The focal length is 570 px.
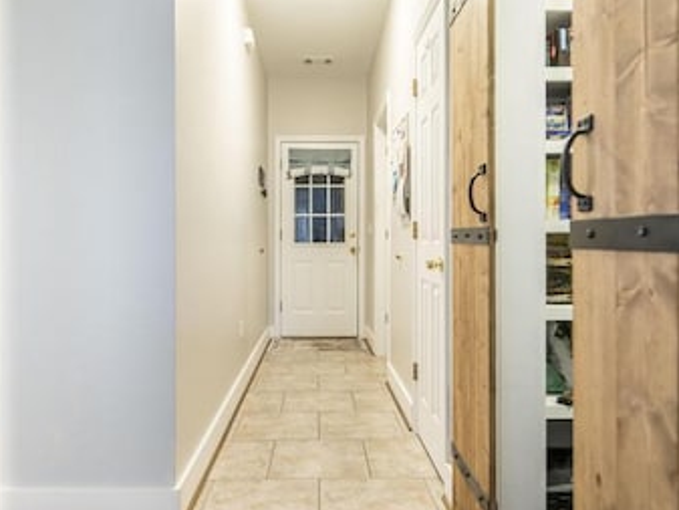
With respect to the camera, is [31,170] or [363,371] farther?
[363,371]

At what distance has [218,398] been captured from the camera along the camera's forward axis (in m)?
2.97

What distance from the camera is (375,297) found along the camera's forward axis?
5.51m

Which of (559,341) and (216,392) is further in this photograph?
(216,392)

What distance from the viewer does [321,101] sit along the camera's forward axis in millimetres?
6101

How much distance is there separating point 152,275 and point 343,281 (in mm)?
4209

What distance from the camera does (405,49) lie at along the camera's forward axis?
3.43 meters

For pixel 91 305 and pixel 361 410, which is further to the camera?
pixel 361 410

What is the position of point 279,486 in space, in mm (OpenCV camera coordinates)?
(-263, 970, 2417)

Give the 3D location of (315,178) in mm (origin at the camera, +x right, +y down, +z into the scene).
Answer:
(-283, -842, 6165)

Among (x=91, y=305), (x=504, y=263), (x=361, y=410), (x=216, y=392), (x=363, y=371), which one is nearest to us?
(x=504, y=263)

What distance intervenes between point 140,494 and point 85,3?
6.00ft

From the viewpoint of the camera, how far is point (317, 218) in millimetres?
6183

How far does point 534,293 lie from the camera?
1751mm

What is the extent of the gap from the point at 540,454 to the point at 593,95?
3.70ft

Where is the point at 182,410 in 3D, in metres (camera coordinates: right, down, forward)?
(-0.62, 0.60, 2.18)

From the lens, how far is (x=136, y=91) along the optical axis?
205 centimetres

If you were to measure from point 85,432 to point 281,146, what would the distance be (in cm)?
443

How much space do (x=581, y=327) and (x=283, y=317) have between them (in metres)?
5.09

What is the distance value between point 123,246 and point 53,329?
0.40m

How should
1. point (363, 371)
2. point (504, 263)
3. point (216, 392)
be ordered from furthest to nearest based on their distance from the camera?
1. point (363, 371)
2. point (216, 392)
3. point (504, 263)

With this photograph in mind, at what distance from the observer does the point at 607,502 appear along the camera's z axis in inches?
42.5

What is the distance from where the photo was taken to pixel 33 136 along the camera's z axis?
204 centimetres
